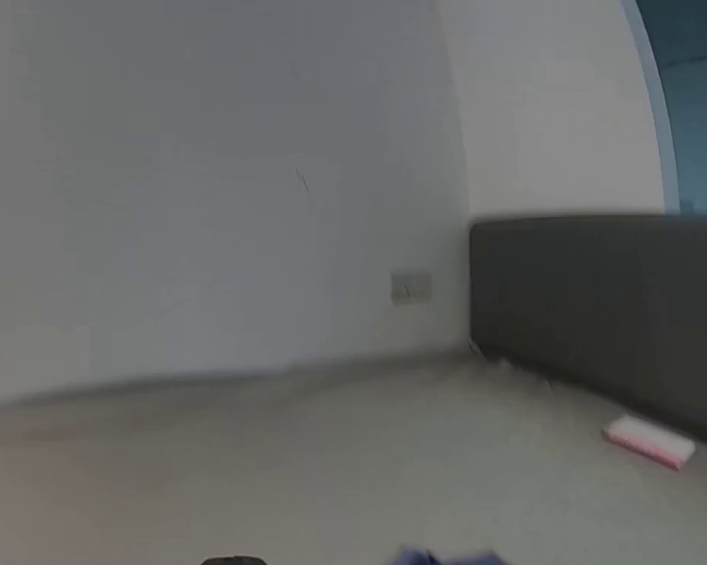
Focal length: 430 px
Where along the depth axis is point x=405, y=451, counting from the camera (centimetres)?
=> 82.0 centimetres
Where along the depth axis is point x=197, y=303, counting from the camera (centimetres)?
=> 130.0 centimetres
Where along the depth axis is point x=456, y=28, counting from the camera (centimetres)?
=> 158.2 centimetres
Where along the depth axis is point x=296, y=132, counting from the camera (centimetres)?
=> 141.9 centimetres
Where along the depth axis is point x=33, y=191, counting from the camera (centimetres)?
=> 107.5 centimetres
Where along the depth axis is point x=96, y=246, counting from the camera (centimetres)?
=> 116.5 centimetres
